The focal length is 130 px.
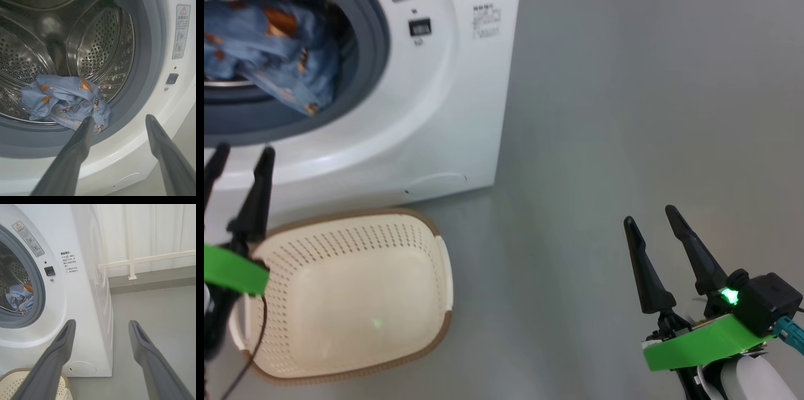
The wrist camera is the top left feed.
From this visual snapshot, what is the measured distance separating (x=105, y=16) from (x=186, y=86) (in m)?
0.388

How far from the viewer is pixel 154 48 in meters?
0.193

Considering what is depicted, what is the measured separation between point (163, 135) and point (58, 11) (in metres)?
0.479

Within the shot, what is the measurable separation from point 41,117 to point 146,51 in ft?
0.793

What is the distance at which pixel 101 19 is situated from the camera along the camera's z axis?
482 mm

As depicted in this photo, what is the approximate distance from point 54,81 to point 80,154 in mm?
222

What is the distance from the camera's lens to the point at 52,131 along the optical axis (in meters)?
0.295

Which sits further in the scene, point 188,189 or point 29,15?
point 29,15

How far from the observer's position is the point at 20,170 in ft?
0.845

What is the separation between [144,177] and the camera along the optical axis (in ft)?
1.551

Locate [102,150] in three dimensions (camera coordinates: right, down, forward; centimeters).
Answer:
(1.1, 12.2, 30.4)

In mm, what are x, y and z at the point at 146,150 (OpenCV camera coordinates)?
(131, 144, 337)

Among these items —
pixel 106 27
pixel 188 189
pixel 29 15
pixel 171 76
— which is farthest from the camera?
pixel 106 27

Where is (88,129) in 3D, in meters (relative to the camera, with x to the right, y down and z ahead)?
(-0.006, 0.021, 0.090)

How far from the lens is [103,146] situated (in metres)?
0.298

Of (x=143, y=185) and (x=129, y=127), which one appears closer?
(x=129, y=127)

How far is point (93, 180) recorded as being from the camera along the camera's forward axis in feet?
1.086

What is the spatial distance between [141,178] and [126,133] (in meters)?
0.295

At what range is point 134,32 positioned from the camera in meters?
0.239

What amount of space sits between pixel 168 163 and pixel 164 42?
0.190 meters

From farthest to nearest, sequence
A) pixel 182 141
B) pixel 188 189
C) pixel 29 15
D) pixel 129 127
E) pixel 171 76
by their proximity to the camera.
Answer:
pixel 182 141, pixel 29 15, pixel 129 127, pixel 171 76, pixel 188 189

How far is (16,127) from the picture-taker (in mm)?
275
